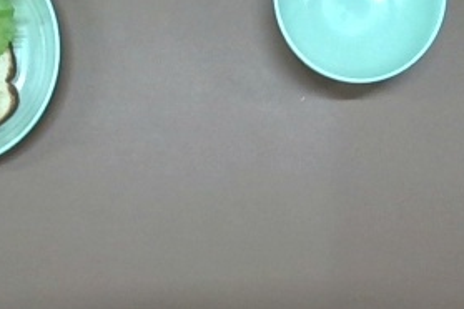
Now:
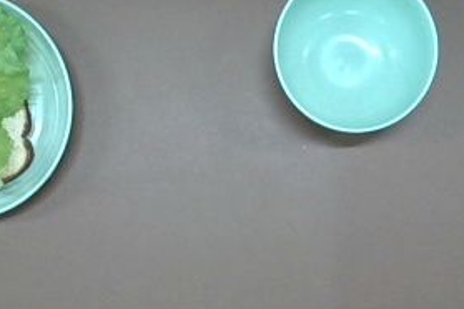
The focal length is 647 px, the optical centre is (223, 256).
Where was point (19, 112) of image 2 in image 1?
[3, 54]
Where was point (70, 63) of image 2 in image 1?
[58, 3]
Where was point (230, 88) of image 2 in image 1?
[226, 34]
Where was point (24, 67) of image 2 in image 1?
[8, 6]
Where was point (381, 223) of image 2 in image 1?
[381, 179]
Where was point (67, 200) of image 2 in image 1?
[54, 149]
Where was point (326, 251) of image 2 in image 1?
[323, 208]
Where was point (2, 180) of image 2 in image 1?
out of view
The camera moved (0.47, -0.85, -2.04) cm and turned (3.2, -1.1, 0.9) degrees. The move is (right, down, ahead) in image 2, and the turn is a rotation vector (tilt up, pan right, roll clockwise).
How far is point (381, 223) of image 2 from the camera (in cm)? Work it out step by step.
Same point in image 1: (381, 179)
Lens distortion: small
Without the rotation = (381, 179) rotated by (-3.2, 1.1, -0.9) degrees = (392, 213)
Shift in x = 392 - 381 = 11 px
Pixels from centre = 392 - 223 = 169 px
Depth = (focal length × move right - pixels from centre × move ahead) / shift = (647 × 0.47 - 169 × (-2.04)) / 11 = (304.09 - (-344.76)) / 11 = 648.85 / 11 = 59.0 cm
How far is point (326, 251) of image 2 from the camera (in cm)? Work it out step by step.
Same point in image 1: (323, 208)
Lens distortion: small
Without the rotation = (323, 208) rotated by (-3.2, 1.1, -0.9) degrees = (335, 242)
Shift in x = 335 - 326 = 9 px, too small to triangulate
Estimated depth ≈ 58.6 cm
